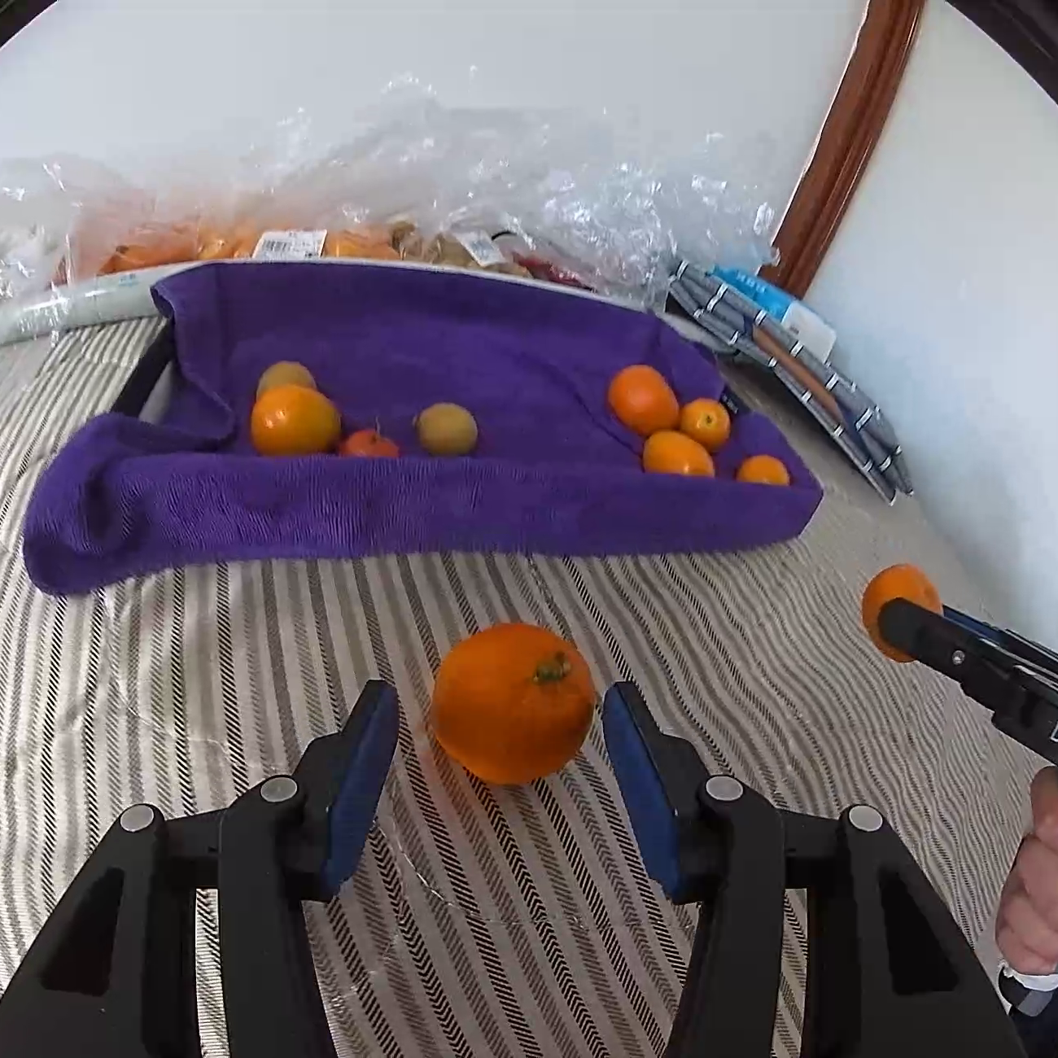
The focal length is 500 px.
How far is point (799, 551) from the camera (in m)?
0.248
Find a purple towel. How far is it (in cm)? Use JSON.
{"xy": [136, 497], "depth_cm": 12.4}
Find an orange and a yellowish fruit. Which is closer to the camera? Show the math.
Orange: at (295, 420), depth ≈ 16.4 cm
Yellowish fruit: at (448, 431), depth ≈ 19.5 cm
Compare the depths: 16.4 < 19.5
Closer: orange
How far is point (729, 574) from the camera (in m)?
0.215
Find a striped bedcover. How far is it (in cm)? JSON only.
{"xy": [493, 920], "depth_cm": 10.4}
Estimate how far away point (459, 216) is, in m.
0.338
